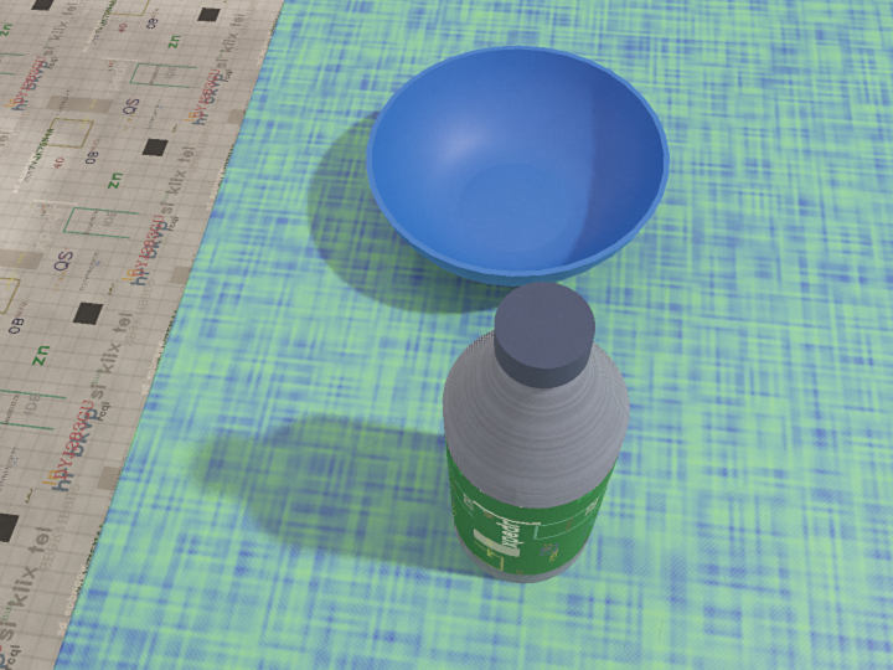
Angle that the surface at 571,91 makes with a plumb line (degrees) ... 27
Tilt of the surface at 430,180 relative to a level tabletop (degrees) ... 35
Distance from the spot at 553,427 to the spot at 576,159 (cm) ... 27.0
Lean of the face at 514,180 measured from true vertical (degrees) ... 90
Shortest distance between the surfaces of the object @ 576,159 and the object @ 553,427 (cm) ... 6.9
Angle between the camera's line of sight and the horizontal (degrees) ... 60
